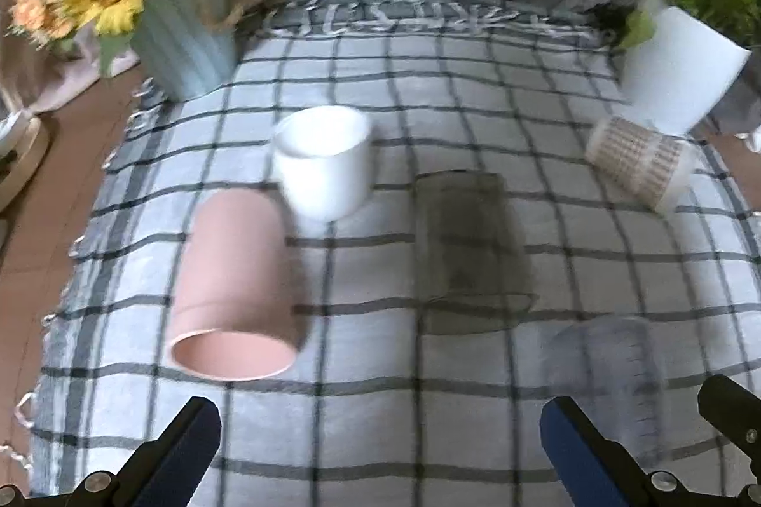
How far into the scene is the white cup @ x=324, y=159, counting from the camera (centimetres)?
It's roughly 22.4 cm from the lens.

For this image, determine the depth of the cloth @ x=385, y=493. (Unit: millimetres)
Its depth is about 204 mm.

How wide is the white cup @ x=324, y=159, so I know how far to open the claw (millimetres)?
67 mm, roughly.

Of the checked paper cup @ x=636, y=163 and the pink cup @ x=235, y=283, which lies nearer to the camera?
The pink cup, I think.

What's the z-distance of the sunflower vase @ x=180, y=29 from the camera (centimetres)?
28.1 cm or so.

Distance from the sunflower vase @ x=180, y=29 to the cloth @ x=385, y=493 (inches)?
Best guess: 16.8 in.

